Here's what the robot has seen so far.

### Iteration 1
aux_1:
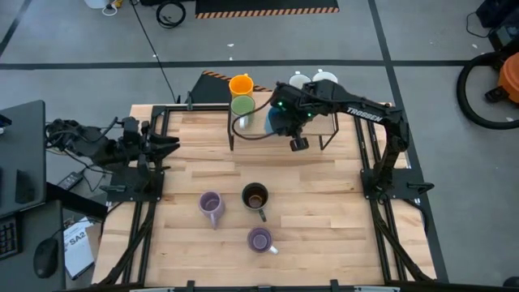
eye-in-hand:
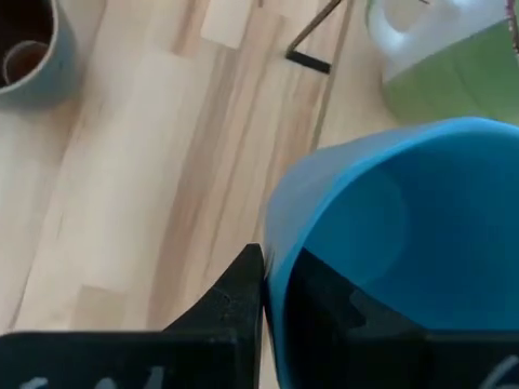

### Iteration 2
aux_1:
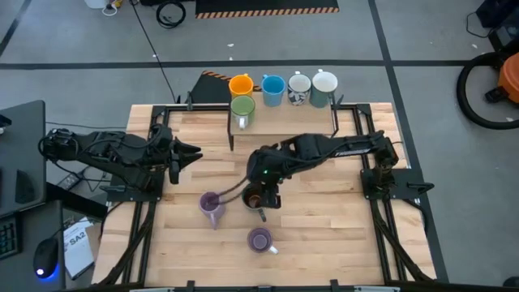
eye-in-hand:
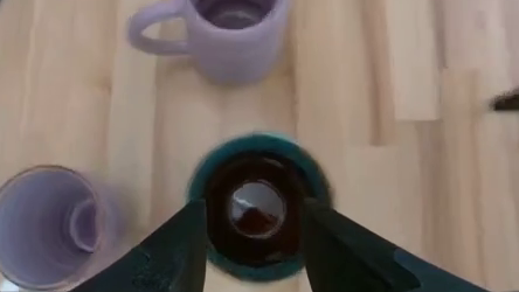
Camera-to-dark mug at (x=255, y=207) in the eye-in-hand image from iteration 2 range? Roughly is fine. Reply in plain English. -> 322 millimeters from the camera.
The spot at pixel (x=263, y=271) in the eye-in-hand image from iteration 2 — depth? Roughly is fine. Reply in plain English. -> It's 242 millimeters away.
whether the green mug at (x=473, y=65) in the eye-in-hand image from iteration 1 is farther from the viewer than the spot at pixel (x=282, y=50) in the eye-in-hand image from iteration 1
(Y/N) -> N
